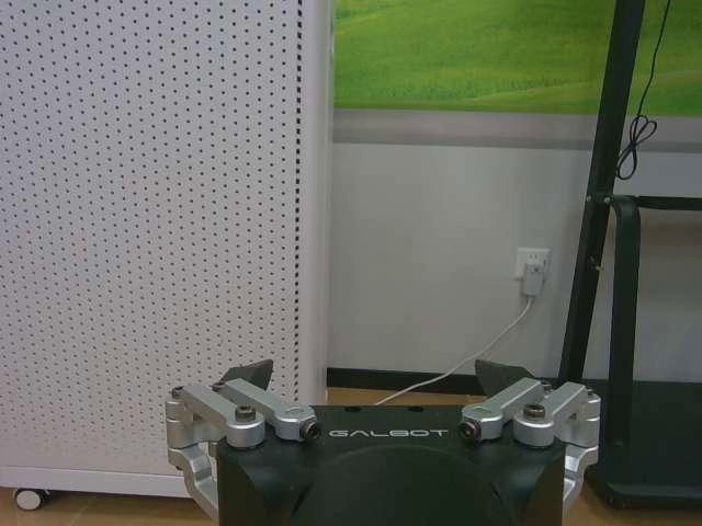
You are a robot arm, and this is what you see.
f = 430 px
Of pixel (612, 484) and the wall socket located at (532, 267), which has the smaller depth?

pixel (612, 484)

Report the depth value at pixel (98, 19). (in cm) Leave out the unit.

57.5

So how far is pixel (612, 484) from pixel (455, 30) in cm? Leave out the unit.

102.8

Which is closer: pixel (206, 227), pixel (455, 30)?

pixel (206, 227)

